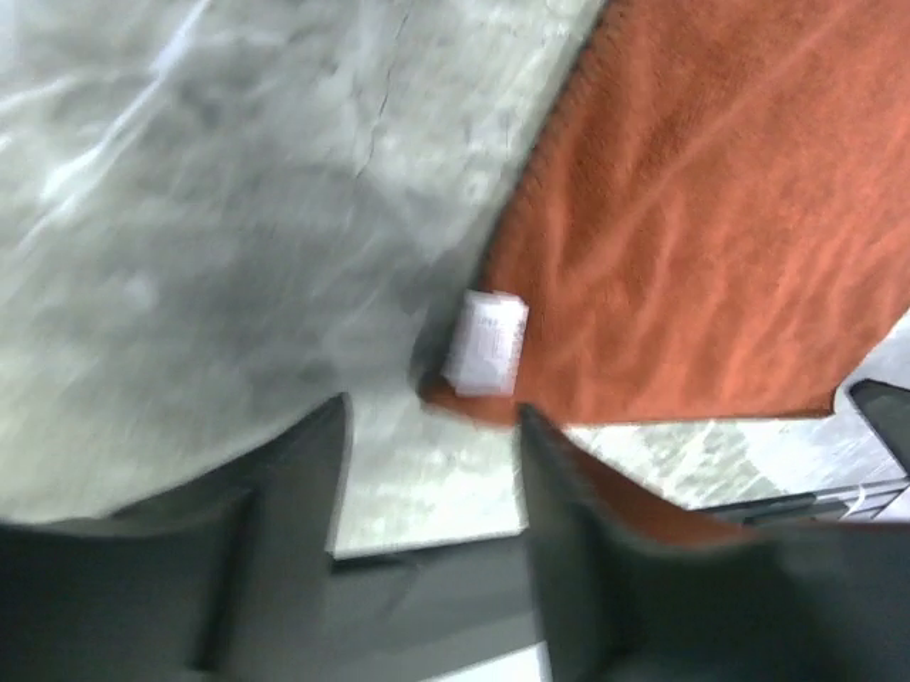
Q1. What's the distance from the claw tips to the marble at pixel (253, 192), in cm? Number only.
A1. 7

Q2. Distance from the jaw tips to the towel at pixel (703, 237) along the approach axis, in cm? Number only.
A2. 6

Q3. Hey, is the white tag at pixel (481, 368) within 0.9 cm of your fingertips right now? Write 1 for yes and 0 for no.
A3. 0

Q4. so is the towel at pixel (703, 237) left of the tool tip or what
Write 1 for yes and 0 for no.
A4. 0

